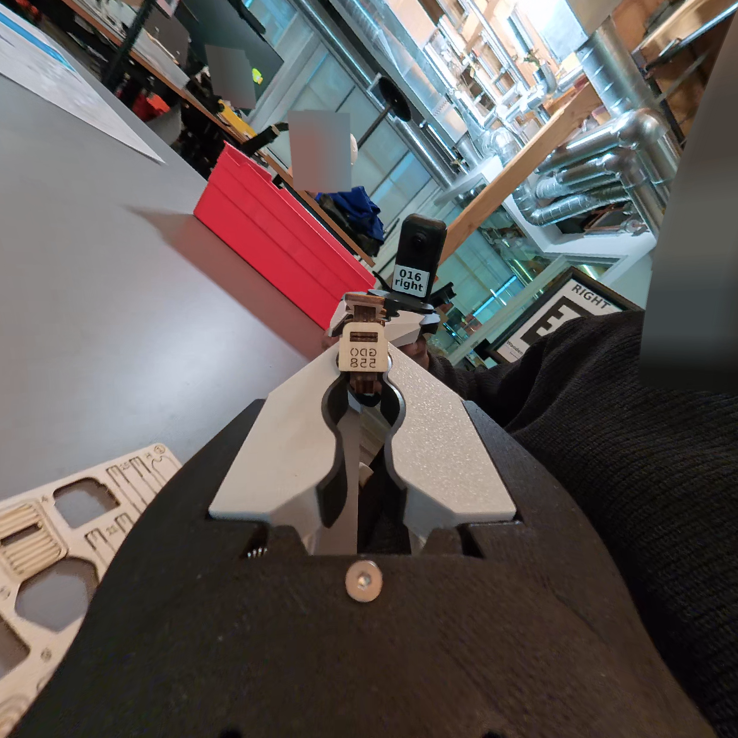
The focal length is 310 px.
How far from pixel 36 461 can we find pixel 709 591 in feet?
1.033

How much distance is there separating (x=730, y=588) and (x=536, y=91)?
3.416 metres

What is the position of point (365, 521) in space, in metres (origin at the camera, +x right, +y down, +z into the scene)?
(-0.003, 0.132, 0.270)

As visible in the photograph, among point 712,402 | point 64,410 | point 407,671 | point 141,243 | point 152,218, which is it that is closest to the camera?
point 407,671

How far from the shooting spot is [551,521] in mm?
63

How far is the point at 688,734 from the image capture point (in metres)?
0.039

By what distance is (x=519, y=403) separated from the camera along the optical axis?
1.278 ft

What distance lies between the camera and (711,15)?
5.717 ft

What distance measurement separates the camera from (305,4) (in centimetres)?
476.5

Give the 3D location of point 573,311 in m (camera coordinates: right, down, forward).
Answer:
(0.524, -0.147, 0.798)

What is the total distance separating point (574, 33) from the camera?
1.888m

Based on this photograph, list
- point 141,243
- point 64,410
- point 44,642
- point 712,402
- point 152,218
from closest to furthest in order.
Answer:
point 44,642, point 64,410, point 712,402, point 141,243, point 152,218

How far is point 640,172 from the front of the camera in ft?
6.997

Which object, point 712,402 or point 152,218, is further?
point 152,218

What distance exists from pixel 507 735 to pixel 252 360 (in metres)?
0.272

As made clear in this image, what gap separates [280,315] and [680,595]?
41.7 centimetres

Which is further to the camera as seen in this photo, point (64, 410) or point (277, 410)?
point (64, 410)

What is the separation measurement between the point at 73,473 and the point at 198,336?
14.1 centimetres

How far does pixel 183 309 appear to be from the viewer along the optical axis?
255mm

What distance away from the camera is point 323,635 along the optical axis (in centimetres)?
4.4

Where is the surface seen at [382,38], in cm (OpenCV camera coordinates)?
(17.3, -424.1, 400.6)

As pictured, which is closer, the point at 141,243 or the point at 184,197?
the point at 141,243

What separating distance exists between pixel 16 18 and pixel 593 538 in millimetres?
914
